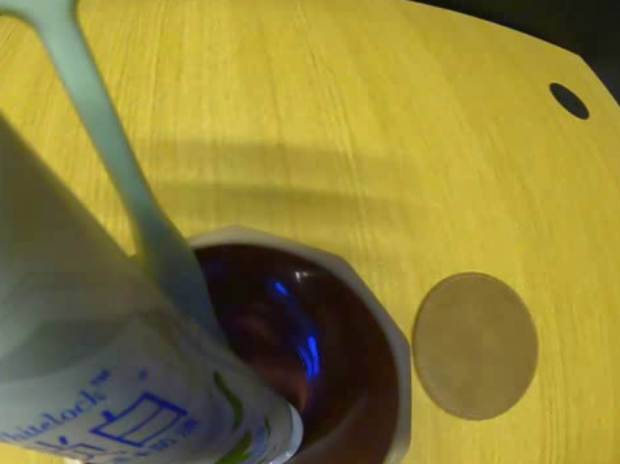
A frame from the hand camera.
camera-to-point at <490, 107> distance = 14.0 inches
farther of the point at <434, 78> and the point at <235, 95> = the point at <434, 78>
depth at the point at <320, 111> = 11.7 inches
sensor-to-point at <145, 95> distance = 10.7 inches
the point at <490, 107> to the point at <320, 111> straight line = 7.0 inches
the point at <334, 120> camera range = 11.7 inches
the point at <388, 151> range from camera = 11.6 inches
